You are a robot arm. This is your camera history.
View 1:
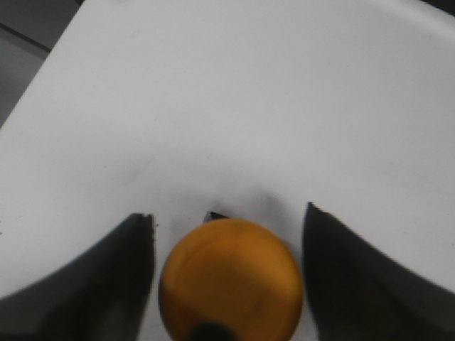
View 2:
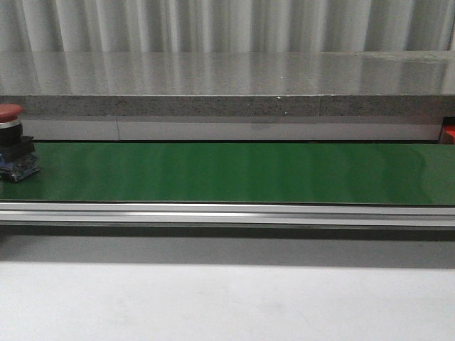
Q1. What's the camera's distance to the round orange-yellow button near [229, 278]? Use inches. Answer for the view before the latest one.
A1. 4

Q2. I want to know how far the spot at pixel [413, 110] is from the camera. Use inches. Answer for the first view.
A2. 7

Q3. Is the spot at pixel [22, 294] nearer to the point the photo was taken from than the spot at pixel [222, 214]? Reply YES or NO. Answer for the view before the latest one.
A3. YES

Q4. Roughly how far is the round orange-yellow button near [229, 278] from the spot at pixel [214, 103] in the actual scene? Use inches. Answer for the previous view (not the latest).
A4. 4

